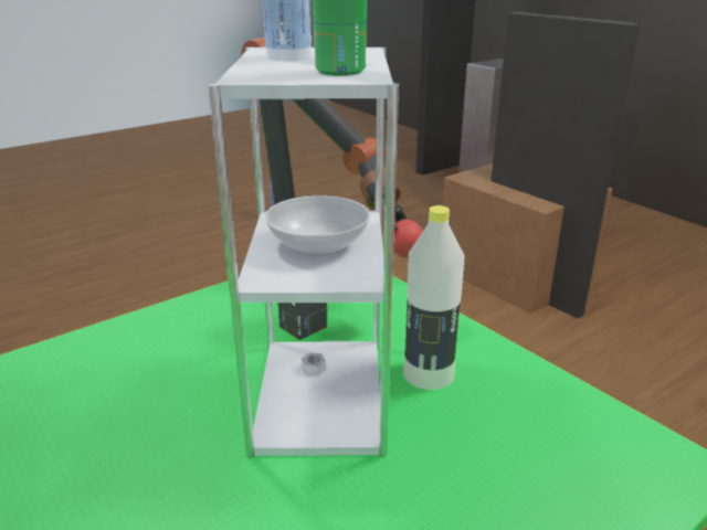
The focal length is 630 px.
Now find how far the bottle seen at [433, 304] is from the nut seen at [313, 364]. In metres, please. It's about 0.24 metres.
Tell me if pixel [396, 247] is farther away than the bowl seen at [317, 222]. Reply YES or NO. YES
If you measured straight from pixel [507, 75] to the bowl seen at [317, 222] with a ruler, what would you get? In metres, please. 1.82 metres or so.
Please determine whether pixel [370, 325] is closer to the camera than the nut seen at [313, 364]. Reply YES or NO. NO
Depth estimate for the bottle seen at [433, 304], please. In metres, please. I'd say 1.00 metres.
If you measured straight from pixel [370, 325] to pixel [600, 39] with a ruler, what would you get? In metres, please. Close to 1.52 metres.
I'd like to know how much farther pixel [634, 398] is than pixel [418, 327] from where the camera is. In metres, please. About 1.11 metres further away.
